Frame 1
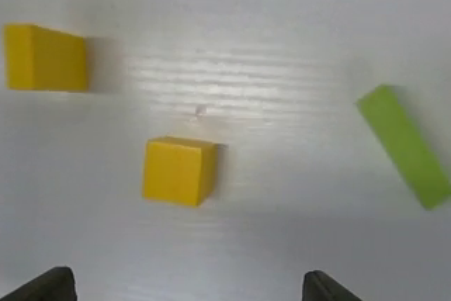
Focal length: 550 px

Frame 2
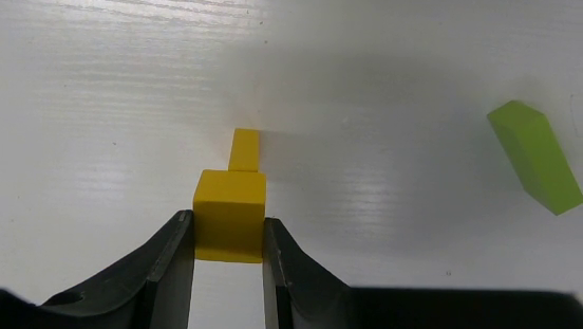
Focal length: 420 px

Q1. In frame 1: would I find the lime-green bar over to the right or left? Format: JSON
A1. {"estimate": "right"}

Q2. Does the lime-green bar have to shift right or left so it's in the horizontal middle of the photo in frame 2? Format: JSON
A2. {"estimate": "left"}

